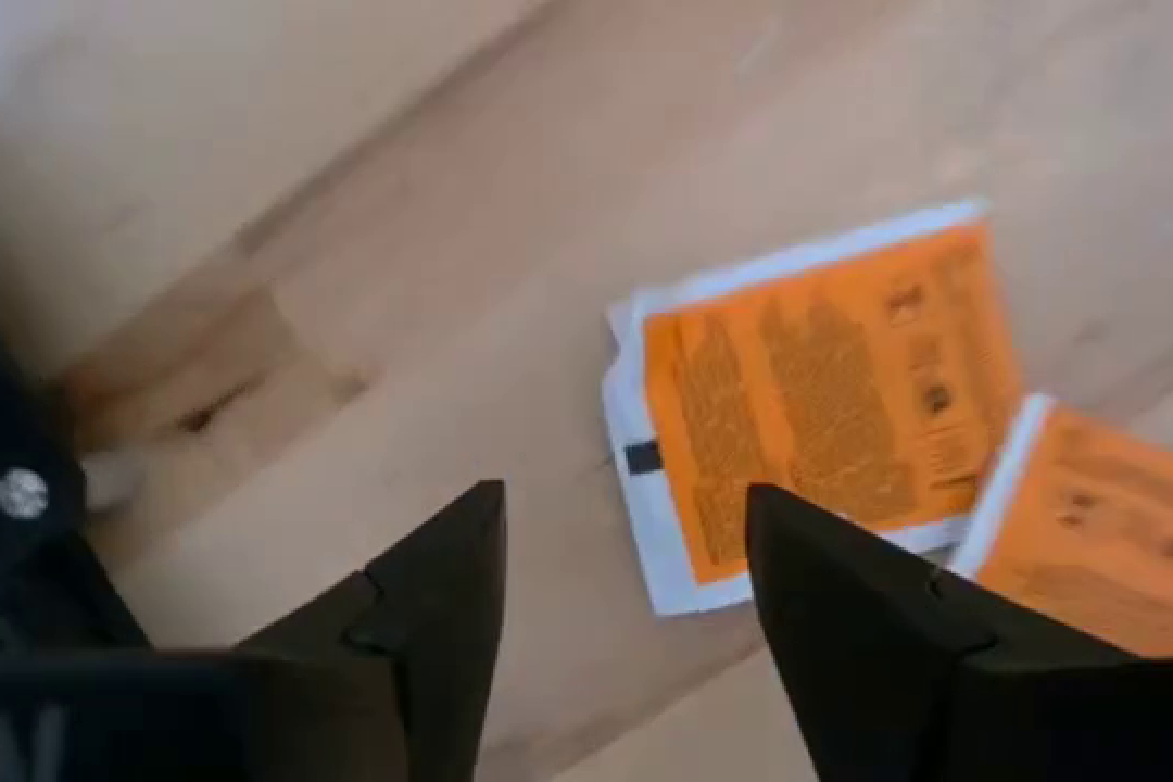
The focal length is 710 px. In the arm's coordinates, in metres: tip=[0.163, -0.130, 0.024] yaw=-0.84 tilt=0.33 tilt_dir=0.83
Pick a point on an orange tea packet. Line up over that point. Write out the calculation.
Orange tea packet: pixel (813, 376)
Going straight down, the gripper lands at: (621, 485)
Gap right in the image ≈ 0.038 m
Gap up in the image ≈ 0.023 m
Image right, in the arm's axes = (cos(yaw), sin(yaw)) = (cos(-0.84), sin(-0.84)) = (0.667, -0.745)
Image up, in the arm's axes = (-sin(yaw), cos(yaw)) = (0.745, 0.667)
Move = gap right * image right + gap up * image up = 0.038 * (0.667, -0.745) + 0.023 * (0.745, 0.667) = (0.042, -0.013) m
New position = tip + move = (0.163, -0.130) + (0.042, -0.013) = (0.205, -0.143) m
Length of the move = sqrt(0.042^2 + (-0.013)^2) = 0.044 m
Lined up before moving (within 0.02 m)? 0.044 >= 0.02, so no
